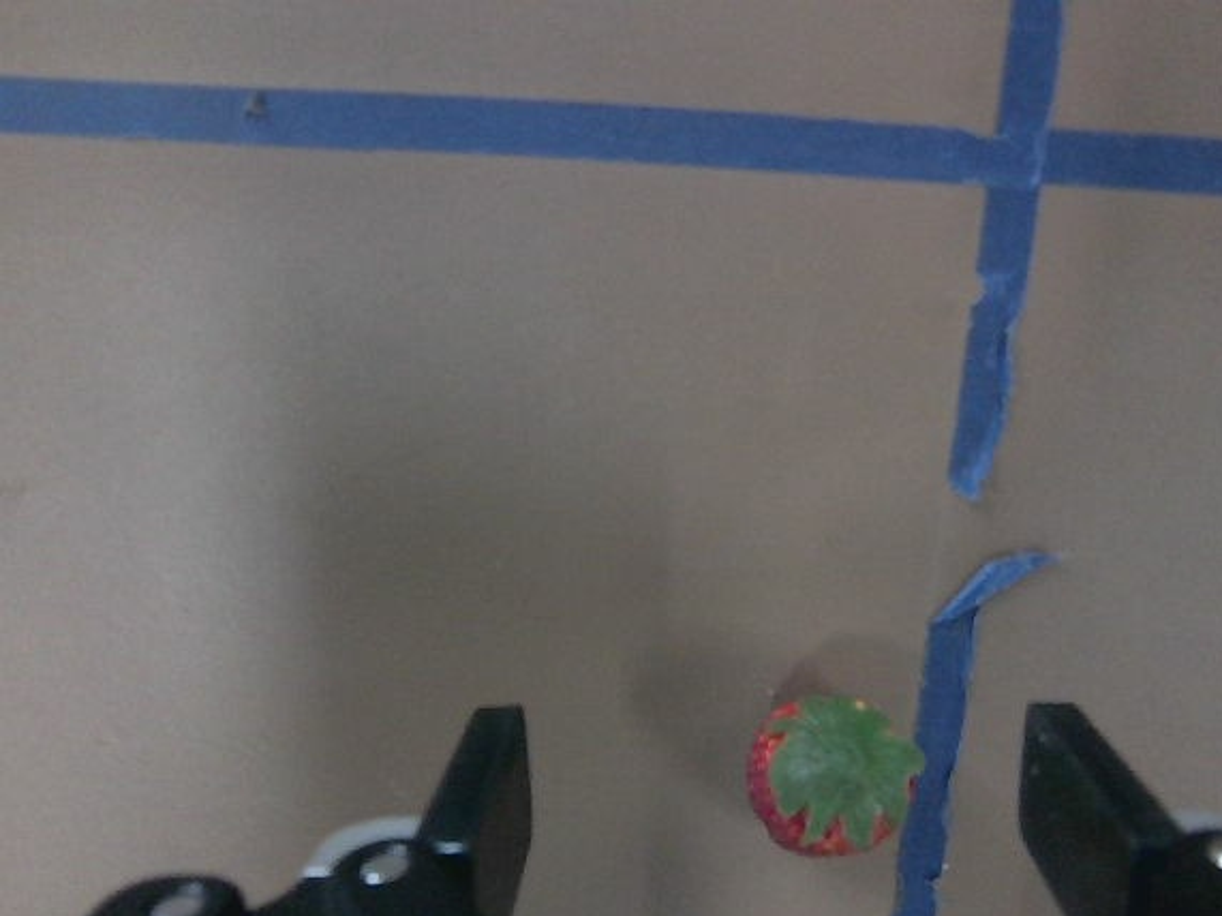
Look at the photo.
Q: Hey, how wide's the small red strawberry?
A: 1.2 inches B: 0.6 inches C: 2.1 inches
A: A
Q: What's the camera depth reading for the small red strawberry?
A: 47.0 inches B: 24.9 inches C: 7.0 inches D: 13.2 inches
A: C
